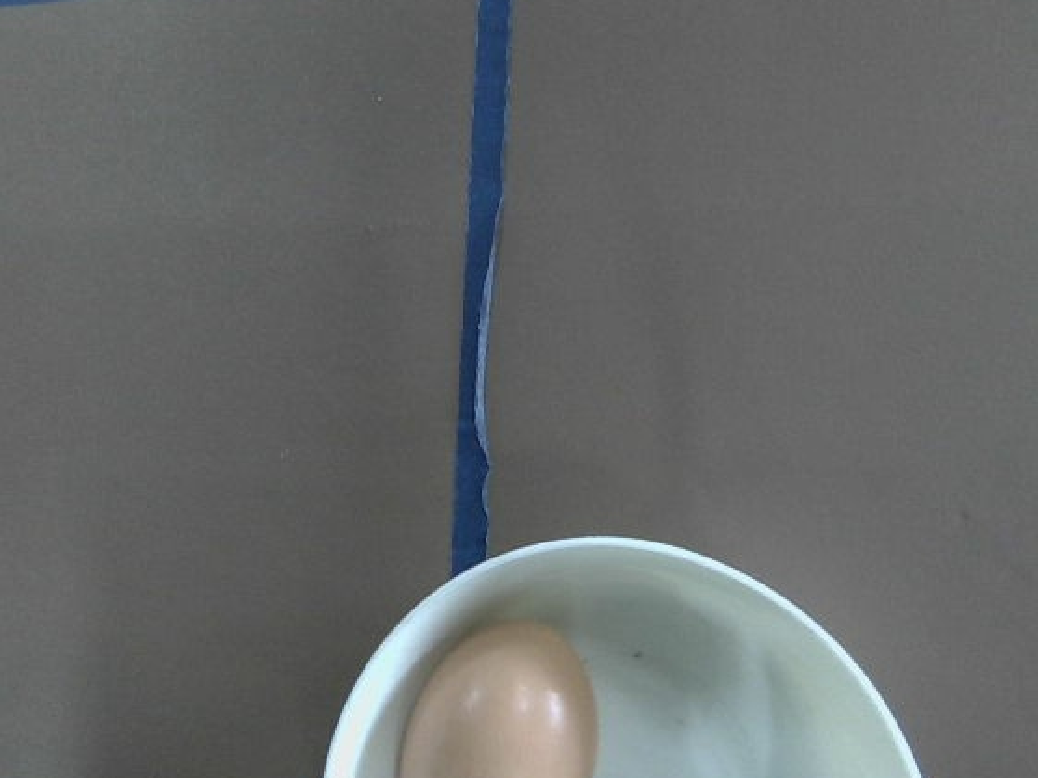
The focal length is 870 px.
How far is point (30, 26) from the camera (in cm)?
27.7
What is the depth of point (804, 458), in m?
0.215
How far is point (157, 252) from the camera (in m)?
0.260
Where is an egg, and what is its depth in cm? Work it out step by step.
Position in the image: (499, 745)
Opposite edges: (402, 742), (596, 742)
Size in the image = 596 - 402 = 194 px
Actual size ≈ 4.3 cm
Distance from the camera = focal length × actual size / size in the image = 870 × 4.3 / 194 = 19.3 cm
